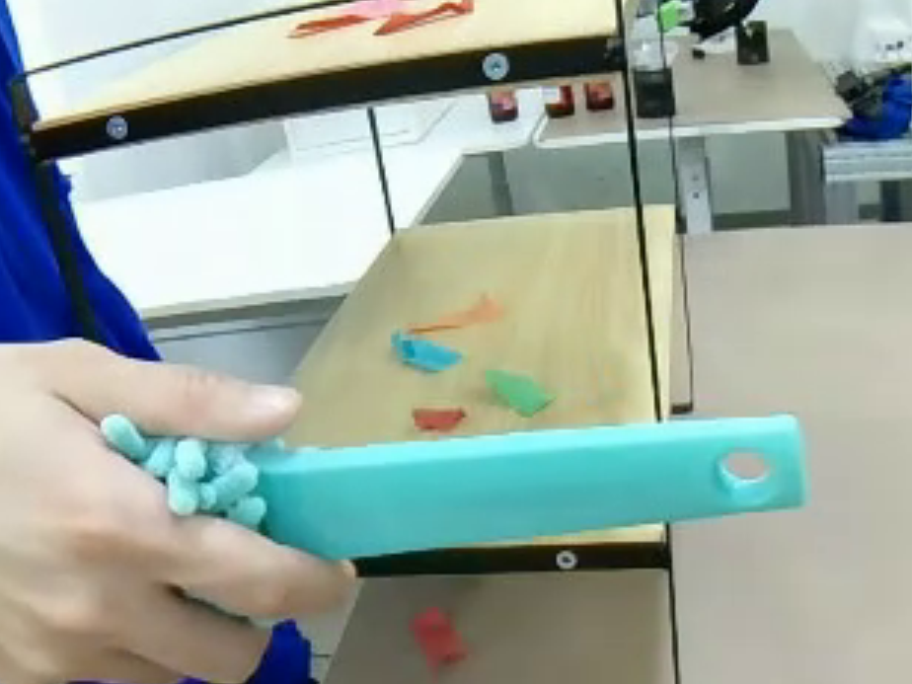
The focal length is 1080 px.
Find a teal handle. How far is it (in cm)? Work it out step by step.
Pixel: (416, 495)
Edge pixels: (268, 506), (803, 471)
Size in the image = √((803 − 268)² + (506 − 471)²) = 536 px
Actual size ≈ 12.8 cm
Depth = focal length × actual size / size in the image = 1080 × 12.8 / 536 = 25.8 cm
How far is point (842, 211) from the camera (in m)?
2.027
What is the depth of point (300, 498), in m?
0.258
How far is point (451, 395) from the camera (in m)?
0.512
